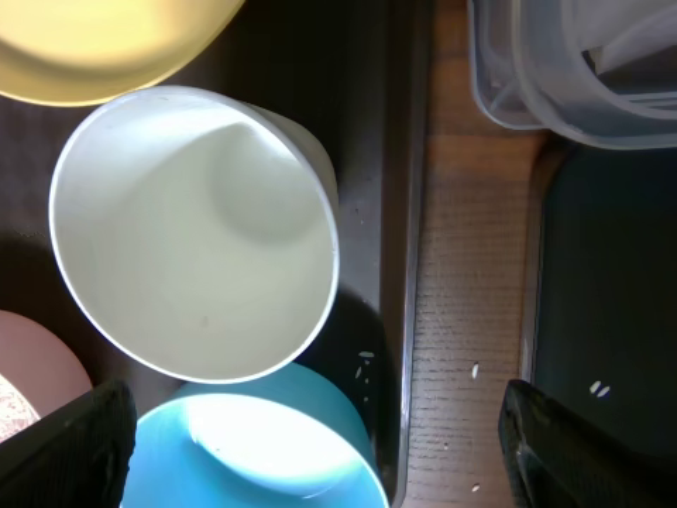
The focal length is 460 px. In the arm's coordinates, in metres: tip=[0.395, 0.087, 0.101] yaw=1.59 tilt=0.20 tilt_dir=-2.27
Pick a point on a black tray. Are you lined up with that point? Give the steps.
Black tray: pixel (320, 58)
Going straight down, the gripper lands at: (350, 260)
Gap right in the picture ≈ -0.013 m
Gap up in the picture ≈ 0.080 m
Picture right, in the arm's axes = (cos(yaw), sin(yaw)) = (cos(1.59), sin(1.59)) = (-0.019, 1.000)
Picture up, in the arm's axes = (-sin(yaw), cos(yaw)) = (-1.000, -0.019)
Move = gap right × picture right + gap up × picture up = -0.013 × (-0.019, 1.000) + 0.080 × (-1.000, -0.019) = (-0.080, -0.015) m
Target = tip + move = (0.395, 0.087) + (-0.080, -0.015) = (0.315, 0.072) m
Length of the move = √((-0.080)² + (-0.015)²) = 0.081 m
Lined up (within 0.02 m)? 0.081 ≥ 0.02, so no
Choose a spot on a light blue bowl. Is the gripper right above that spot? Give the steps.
Light blue bowl: pixel (254, 443)
Going straight down, the gripper lands at: (350, 260)
Gap right in the picture ≈ -0.047 m
Gap up in the picture ≈ -0.103 m
Picture right, in the arm's axes = (cos(yaw), sin(yaw)) = (cos(1.59), sin(1.59)) = (-0.019, 1.000)
Picture up, in the arm's axes = (-sin(yaw), cos(yaw)) = (-1.000, -0.019)
Move = gap right × picture right + gap up × picture up = -0.047 × (-0.019, 1.000) + (-0.103) × (-1.000, -0.019) = (0.104, -0.045) m
Target = tip + move = (0.395, 0.087) + (0.104, -0.045) = (0.499, 0.042) m
Length of the move = √(0.104² + (-0.045)²) = 0.113 m
Lined up (within 0.02 m)? 0.113 ≥ 0.02, so no
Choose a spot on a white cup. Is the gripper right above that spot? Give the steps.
White cup: pixel (195, 191)
Going straight down, the gripper lands at: (350, 260)
Gap right in the picture ≈ -0.061 m
Gap up in the picture ≈ 0.031 m
Picture right, in the arm's axes = (cos(yaw), sin(yaw)) = (cos(1.59), sin(1.59)) = (-0.019, 1.000)
Picture up, in the arm's axes = (-sin(yaw), cos(yaw)) = (-1.000, -0.019)
Move = gap right × picture right + gap up × picture up = -0.061 × (-0.019, 1.000) + 0.031 × (-1.000, -0.019) = (-0.030, -0.062) m
Target = tip + move = (0.395, 0.087) + (-0.030, -0.062) = (0.365, 0.025) m
Length of the move = √((-0.030)² + (-0.062)²) = 0.069 m
Lined up (within 0.02 m)? 0.069 ≥ 0.02, so no
